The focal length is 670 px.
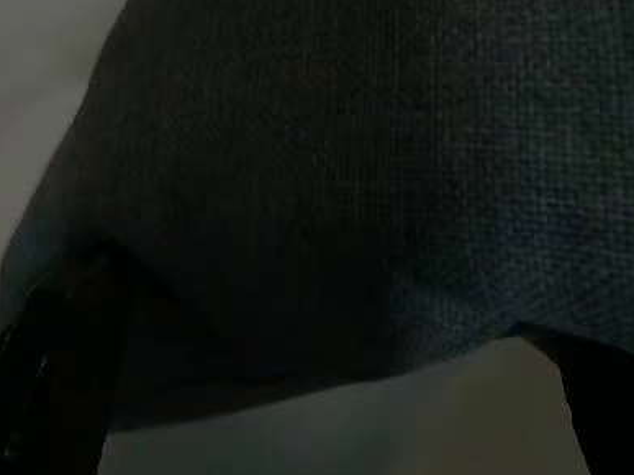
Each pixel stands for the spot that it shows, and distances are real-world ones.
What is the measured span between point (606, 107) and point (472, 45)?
15 mm

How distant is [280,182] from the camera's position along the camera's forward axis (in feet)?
0.269

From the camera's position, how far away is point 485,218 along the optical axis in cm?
6.9

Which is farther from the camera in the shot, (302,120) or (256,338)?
(256,338)

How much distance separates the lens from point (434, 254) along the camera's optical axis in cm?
7.3

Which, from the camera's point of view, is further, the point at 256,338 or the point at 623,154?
the point at 256,338

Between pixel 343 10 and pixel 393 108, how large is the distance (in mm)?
15

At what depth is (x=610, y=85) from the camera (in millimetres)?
65

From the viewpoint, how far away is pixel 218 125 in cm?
8.7

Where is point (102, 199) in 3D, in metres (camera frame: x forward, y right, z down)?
(0.100, -0.033, -0.006)

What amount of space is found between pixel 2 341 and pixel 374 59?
0.057 m

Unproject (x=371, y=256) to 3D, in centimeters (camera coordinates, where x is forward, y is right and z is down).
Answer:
(7.8, 0.6, 0.2)

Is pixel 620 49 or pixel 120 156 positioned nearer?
pixel 620 49

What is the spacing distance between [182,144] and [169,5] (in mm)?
23

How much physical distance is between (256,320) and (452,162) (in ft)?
0.143

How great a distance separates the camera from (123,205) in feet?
0.319

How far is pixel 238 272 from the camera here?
3.65 inches

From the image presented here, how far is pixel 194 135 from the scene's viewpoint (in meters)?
0.090

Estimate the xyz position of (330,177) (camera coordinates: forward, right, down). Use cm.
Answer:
(7.8, 0.1, -0.7)

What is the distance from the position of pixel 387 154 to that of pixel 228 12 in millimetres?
33

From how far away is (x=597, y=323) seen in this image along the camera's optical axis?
71 millimetres
